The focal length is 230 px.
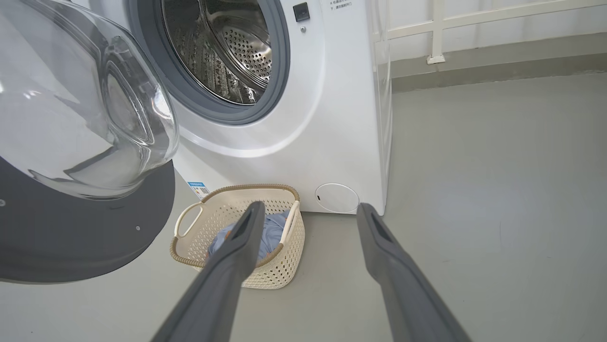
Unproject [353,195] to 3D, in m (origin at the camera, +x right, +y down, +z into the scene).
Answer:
(0.110, 0.060, 0.524)

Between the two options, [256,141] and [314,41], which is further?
[256,141]

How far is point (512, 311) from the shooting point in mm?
353

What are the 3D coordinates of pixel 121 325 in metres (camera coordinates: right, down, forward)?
(-0.440, 0.379, 0.547)

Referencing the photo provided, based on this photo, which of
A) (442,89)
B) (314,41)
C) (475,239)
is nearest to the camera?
(314,41)

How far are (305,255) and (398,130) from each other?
0.537 m

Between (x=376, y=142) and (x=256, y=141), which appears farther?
(x=256, y=141)

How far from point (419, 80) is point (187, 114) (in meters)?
0.905

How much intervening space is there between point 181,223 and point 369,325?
451 mm

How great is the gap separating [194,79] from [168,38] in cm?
8.9

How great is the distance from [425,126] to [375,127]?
0.496m

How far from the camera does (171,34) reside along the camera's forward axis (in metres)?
0.484

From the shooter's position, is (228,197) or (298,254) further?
(228,197)

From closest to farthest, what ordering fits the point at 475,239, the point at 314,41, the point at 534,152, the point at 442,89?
the point at 314,41, the point at 475,239, the point at 534,152, the point at 442,89

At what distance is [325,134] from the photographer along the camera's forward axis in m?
0.440

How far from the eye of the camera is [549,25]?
862 mm

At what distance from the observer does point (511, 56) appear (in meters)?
0.871

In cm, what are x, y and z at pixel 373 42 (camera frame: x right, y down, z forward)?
(10.2, -18.2, 33.7)

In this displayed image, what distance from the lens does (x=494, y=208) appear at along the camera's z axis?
494mm

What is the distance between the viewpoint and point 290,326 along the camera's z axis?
0.439m

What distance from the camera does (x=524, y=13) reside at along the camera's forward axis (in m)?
0.798

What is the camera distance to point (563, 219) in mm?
431

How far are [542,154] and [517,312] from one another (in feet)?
1.401
